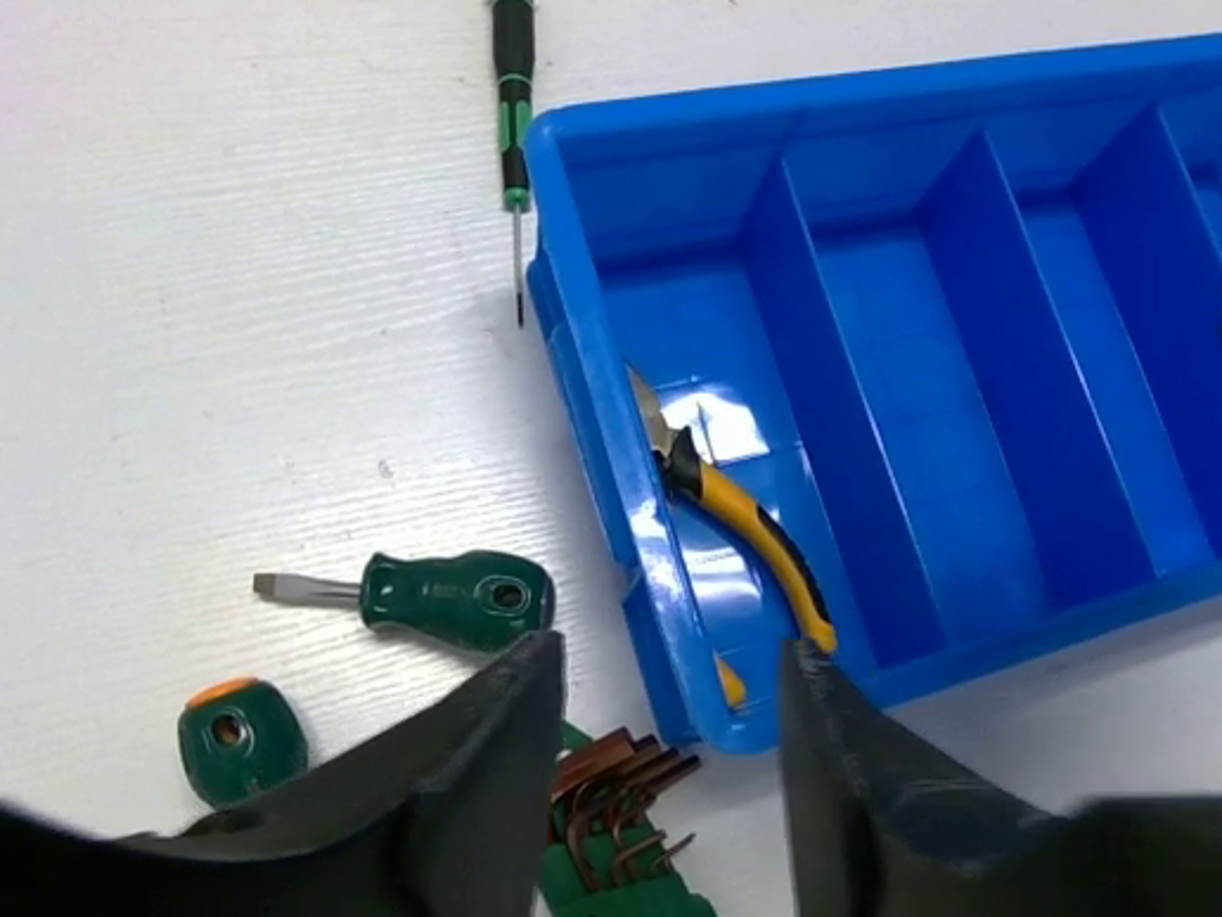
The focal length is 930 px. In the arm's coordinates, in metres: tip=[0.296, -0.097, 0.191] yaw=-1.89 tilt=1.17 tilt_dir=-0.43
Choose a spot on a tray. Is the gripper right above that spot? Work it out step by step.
Tray: at (1073, 287)
Where the gripper would land: (557, 742)
Gap right in the picture ≈ 0.214 m
Gap up in the picture ≈ 0.199 m
Picture right, in the arm's axes = (cos(yaw), sin(yaw)) = (cos(-1.89), sin(-1.89)) = (-0.314, -0.949)
Picture up, in the arm's axes = (-sin(yaw), cos(yaw)) = (0.949, -0.314)
Move = gap right × picture right + gap up × picture up = 0.214 × (-0.314, -0.949) + 0.199 × (0.949, -0.314) = (0.122, -0.266) m
Goal = tip + move = (0.296, -0.097) + (0.122, -0.266) = (0.418, -0.363) m
Distance to move = √(0.122² + (-0.266)²) = 0.293 m
Lined up (within 0.02 m)? 0.293 ≥ 0.02, so no
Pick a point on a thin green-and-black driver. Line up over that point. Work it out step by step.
Thin green-and-black driver: at (510, 107)
Where the gripper would land: (557, 742)
Gap right in the picture ≈ -0.032 m
Gap up in the picture ≈ 0.239 m
Picture right, in the arm's axes = (cos(yaw), sin(yaw)) = (cos(-1.89), sin(-1.89)) = (-0.314, -0.949)
Picture up, in the arm's axes = (-sin(yaw), cos(yaw)) = (0.949, -0.314)
Move = gap right × picture right + gap up × picture up = -0.032 × (-0.314, -0.949) + 0.239 × (0.949, -0.314) = (0.237, -0.045) m
Goal = tip + move = (0.296, -0.097) + (0.237, -0.045) = (0.533, -0.142) m
Distance to move = √(0.237² + (-0.045)²) = 0.241 m
Lined up to begin with (within 0.02 m)? 0.241 ≥ 0.02, so no
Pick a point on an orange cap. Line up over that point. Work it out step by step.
Orange cap: at (221, 690)
Where the gripper would land: (557, 742)
Gap right in the picture ≈ -0.102 m
Gap up in the picture ≈ 0.010 m
Picture right, in the arm's axes = (cos(yaw), sin(yaw)) = (cos(-1.89), sin(-1.89)) = (-0.314, -0.949)
Picture up, in the arm's axes = (-sin(yaw), cos(yaw)) = (0.949, -0.314)
Move = gap right × picture right + gap up × picture up = -0.102 × (-0.314, -0.949) + 0.010 × (0.949, -0.314) = (0.042, 0.094) m
Goal = tip + move = (0.296, -0.097) + (0.042, 0.094) = (0.338, -0.003) m
Distance to move = √(0.042² + 0.094²) = 0.103 m
Lined up to begin with (within 0.02 m)? 0.103 ≥ 0.02, so no
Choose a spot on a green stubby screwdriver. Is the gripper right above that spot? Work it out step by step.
Green stubby screwdriver: at (446, 598)
Where the gripper would land: (557, 742)
Gap right in the picture ≈ -0.040 m
Gap up in the picture ≈ 0.042 m
Picture right, in the arm's axes = (cos(yaw), sin(yaw)) = (cos(-1.89), sin(-1.89)) = (-0.314, -0.949)
Picture up, in the arm's axes = (-sin(yaw), cos(yaw)) = (0.949, -0.314)
Move = gap right × picture right + gap up × picture up = -0.040 × (-0.314, -0.949) + 0.042 × (0.949, -0.314) = (0.052, 0.025) m
Goal = tip + move = (0.296, -0.097) + (0.052, 0.025) = (0.348, -0.072) m
Distance to move = √(0.052² + 0.025²) = 0.058 m
Lined up (within 0.02 m)? 0.058 ≥ 0.02, so no
